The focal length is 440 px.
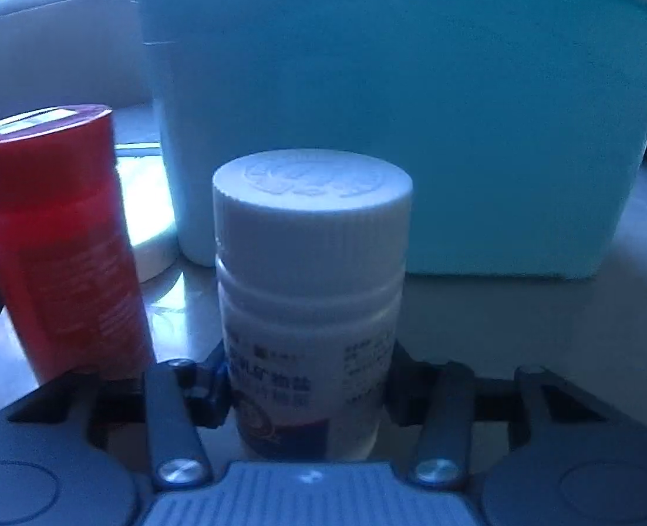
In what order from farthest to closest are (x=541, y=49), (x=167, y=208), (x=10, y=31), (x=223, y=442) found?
(x=10, y=31)
(x=167, y=208)
(x=541, y=49)
(x=223, y=442)

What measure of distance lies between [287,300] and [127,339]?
8.2 cm

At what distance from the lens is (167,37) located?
0.163m

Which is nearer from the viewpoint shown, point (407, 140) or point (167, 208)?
point (407, 140)

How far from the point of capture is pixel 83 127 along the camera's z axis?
0.328 ft

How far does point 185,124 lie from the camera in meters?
0.187

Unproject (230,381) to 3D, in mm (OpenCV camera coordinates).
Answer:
(-23, 30, 105)

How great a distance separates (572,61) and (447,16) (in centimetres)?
6.3

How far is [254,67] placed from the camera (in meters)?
0.169

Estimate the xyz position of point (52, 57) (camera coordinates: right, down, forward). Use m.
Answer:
(-0.596, -0.444, 0.748)

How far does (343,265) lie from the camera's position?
7.9 cm

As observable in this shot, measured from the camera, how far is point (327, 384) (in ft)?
0.299

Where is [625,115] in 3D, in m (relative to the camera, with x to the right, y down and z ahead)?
(0.153, -0.071, 0.172)

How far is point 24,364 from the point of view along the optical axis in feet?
0.534

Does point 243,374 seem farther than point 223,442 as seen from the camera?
No

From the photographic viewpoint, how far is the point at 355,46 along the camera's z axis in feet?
0.530

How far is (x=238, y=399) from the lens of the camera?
0.102m

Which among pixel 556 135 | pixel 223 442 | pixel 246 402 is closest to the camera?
pixel 246 402

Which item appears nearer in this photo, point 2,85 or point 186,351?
point 186,351

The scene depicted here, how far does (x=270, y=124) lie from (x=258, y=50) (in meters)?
0.033

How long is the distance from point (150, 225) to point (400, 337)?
0.522 feet

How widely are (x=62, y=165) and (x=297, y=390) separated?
8.2 centimetres

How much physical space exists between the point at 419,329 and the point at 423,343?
0.011 meters
